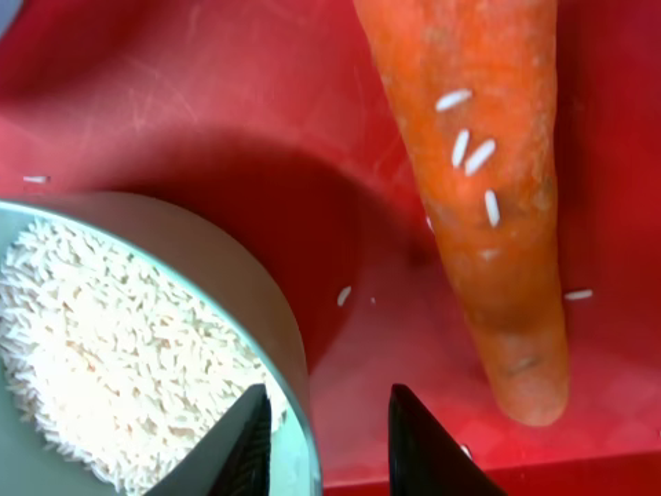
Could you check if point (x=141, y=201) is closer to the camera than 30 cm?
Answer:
Yes
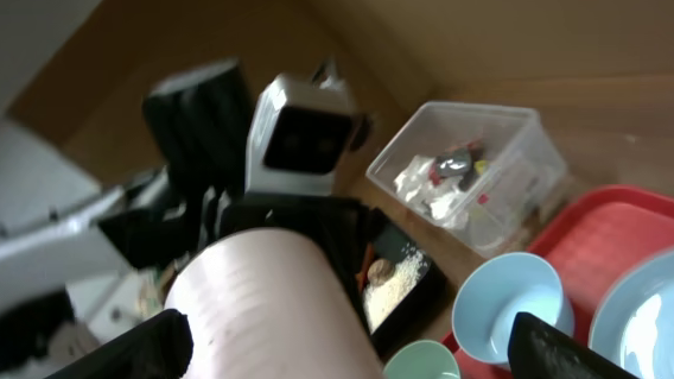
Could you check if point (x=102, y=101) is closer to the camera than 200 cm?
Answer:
Yes
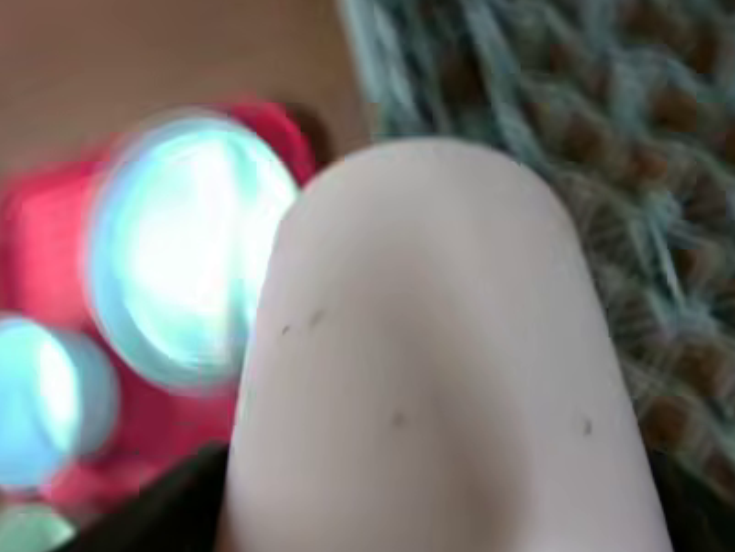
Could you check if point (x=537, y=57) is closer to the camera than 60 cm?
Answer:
Yes
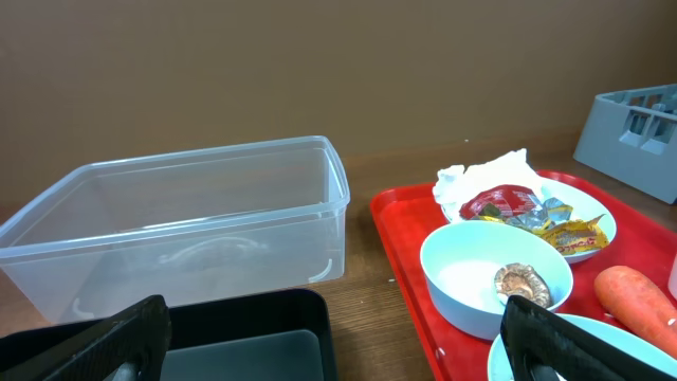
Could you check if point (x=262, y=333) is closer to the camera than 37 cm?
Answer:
Yes
